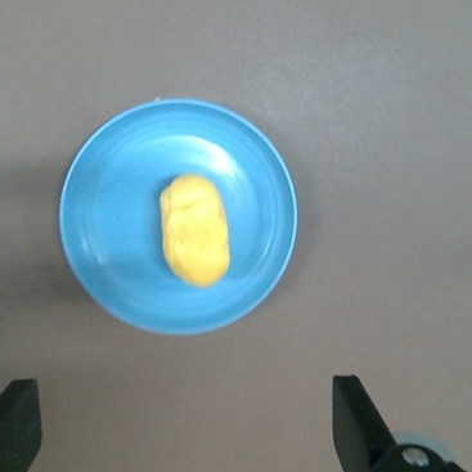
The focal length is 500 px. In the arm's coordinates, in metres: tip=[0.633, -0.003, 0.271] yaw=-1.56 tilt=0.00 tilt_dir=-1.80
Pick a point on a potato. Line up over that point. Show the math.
Potato: pixel (194, 229)
Spot straight below the gripper: (201, 249)
Offset right in the picture: about -0.005 m
Offset up in the picture: about 0.015 m
Picture right, in the arm's axes = (cos(yaw), sin(yaw)) = (cos(-1.56), sin(-1.56)) = (0.011, -1.000)
Picture up, in the arm's axes = (-sin(yaw), cos(yaw)) = (1.000, 0.011)
Move = offset right * picture right + offset up * picture up = -0.005 * (0.011, -1.000) + 0.015 * (1.000, 0.011) = (0.015, 0.005) m
Goal = tip + move = (0.633, -0.003) + (0.015, 0.005) = (0.648, 0.002) m
Distance to move = sqrt(0.015^2 + 0.005^2) = 0.016 m
Lined up already (within 0.02 m)? 0.016 < 0.02, so yes
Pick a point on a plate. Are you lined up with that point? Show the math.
Plate: pixel (108, 256)
Spot straight below the gripper: (201, 249)
Offset right in the picture: about -0.081 m
Offset up in the picture: about -0.015 m
Picture right, in the arm's axes = (cos(yaw), sin(yaw)) = (cos(-1.56), sin(-1.56)) = (0.011, -1.000)
Picture up, in the arm's axes = (-sin(yaw), cos(yaw)) = (1.000, 0.011)
Move = offset right * picture right + offset up * picture up = -0.081 * (0.011, -1.000) + (-0.015) * (1.000, 0.011) = (-0.016, 0.081) m
Goal = tip + move = (0.633, -0.003) + (-0.016, 0.081) = (0.617, 0.078) m
Distance to move = sqrt((-0.016)^2 + 0.081^2) = 0.083 m
Lined up (within 0.02 m)? 0.083 >= 0.02, so no
